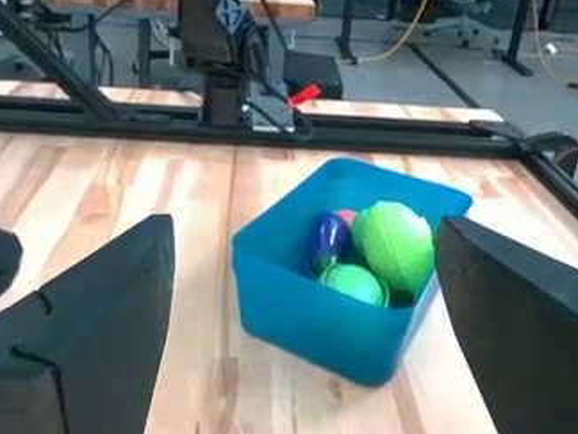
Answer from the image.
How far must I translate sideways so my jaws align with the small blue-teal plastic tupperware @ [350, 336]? About 3.9 cm to the right, I think.
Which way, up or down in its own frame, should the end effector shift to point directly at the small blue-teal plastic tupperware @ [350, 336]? Go down.
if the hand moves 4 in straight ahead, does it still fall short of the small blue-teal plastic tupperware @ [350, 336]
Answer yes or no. Yes.
